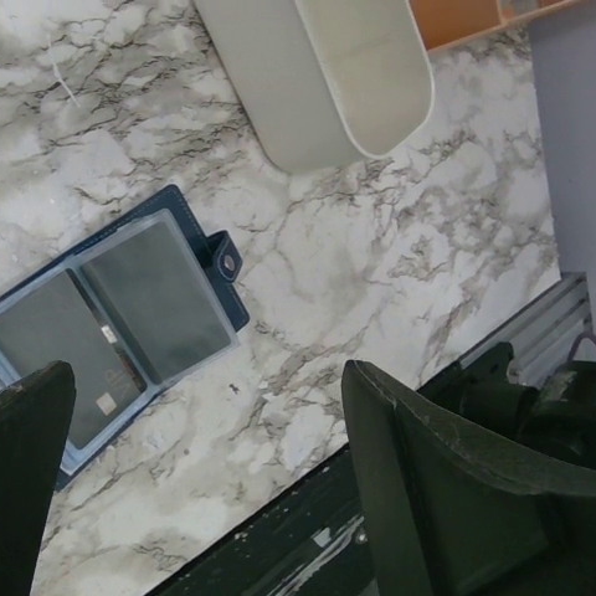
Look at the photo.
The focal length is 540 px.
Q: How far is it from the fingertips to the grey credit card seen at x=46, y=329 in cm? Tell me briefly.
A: It measures 15.7 cm.
